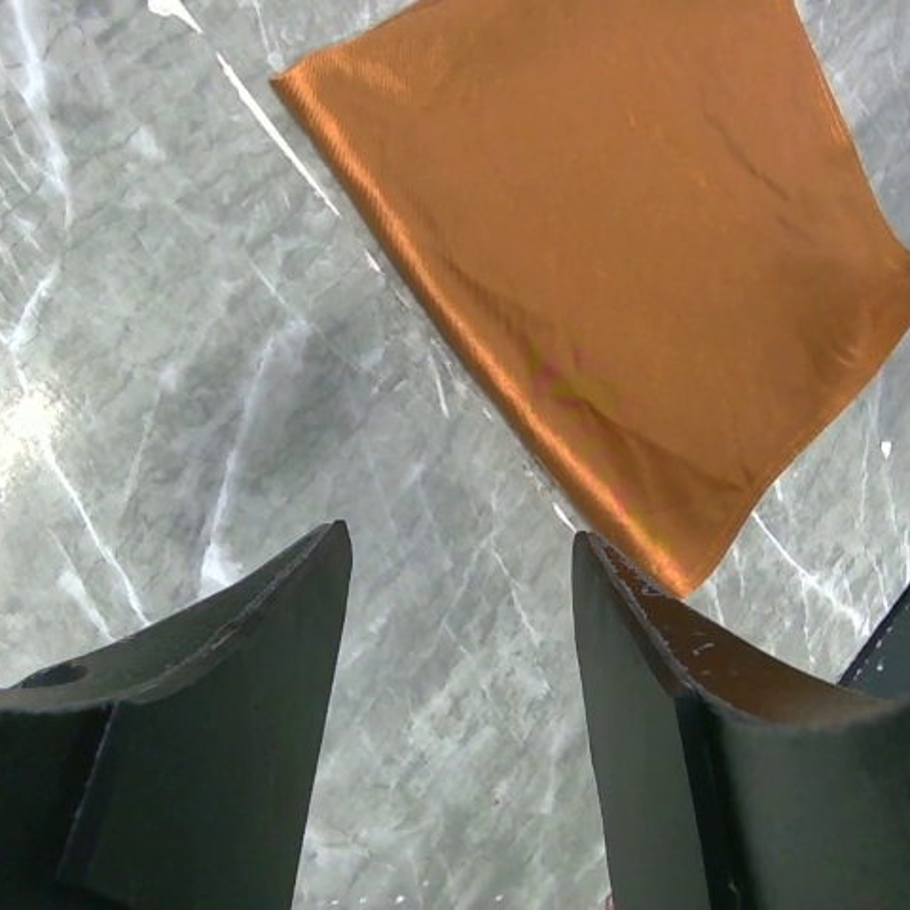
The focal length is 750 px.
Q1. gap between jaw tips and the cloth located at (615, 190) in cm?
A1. Something like 21.9 cm.

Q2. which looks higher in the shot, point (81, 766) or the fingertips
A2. In the shot, the fingertips appear higher than point (81, 766).

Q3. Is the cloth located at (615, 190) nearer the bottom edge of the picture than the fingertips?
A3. No.

